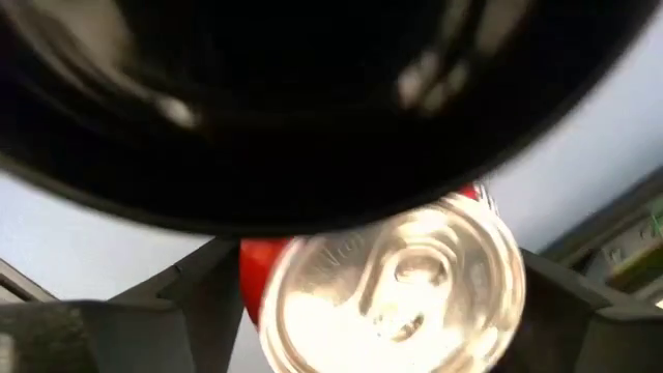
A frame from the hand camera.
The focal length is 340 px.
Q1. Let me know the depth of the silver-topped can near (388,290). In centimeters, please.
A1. 8.0 cm

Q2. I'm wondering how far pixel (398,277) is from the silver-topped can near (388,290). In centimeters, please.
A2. 0.4 cm

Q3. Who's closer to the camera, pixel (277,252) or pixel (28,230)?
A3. pixel (277,252)

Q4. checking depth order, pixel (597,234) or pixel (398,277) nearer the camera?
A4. pixel (398,277)

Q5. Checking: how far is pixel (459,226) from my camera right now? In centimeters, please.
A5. 7.6 cm

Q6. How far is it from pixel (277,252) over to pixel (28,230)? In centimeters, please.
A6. 13.9 cm

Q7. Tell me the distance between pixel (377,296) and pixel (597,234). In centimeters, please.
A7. 15.7 cm

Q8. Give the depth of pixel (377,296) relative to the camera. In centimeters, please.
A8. 8.0 cm

